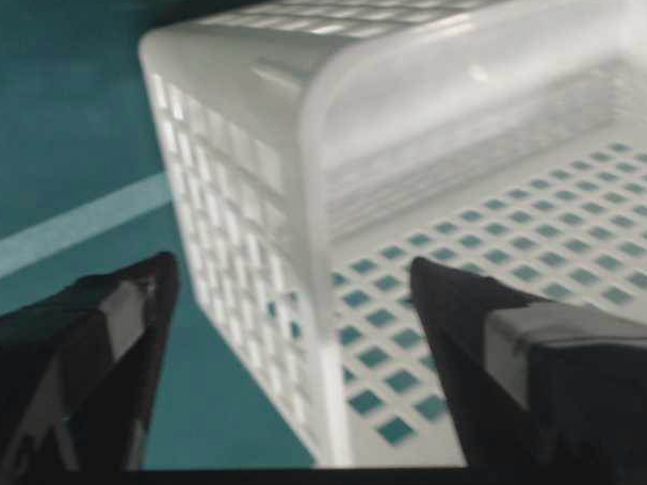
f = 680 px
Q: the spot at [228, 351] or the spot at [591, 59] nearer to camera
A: spot at [228, 351]
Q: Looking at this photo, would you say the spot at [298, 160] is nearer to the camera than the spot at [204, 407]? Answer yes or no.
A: Yes.
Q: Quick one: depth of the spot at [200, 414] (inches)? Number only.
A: 12.0
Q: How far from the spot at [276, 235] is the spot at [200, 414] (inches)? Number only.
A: 6.9
